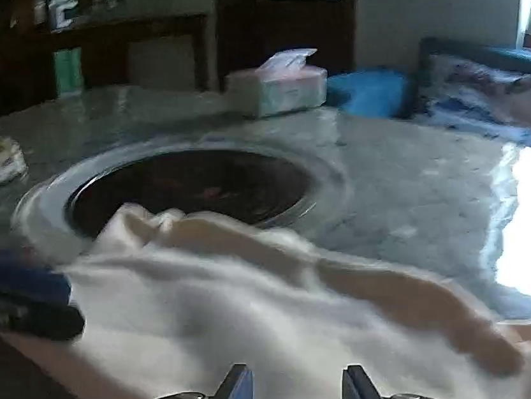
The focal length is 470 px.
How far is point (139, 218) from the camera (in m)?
0.31
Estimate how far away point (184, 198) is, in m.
0.42
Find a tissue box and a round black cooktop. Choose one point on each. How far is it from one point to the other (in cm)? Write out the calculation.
Tissue box: at (262, 91), depth: about 62.3 cm
Round black cooktop: at (248, 186), depth: about 44.0 cm
Difference in the image plane: about 16.4 cm
Depth difference = 62.3 - 44.0 = 18.3 cm
Total distance = sqrt(difference in the image plane^2 + depth difference^2) = sqrt(16.4^2 + 18.3^2) = 24.6 cm
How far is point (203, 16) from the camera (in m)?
2.48
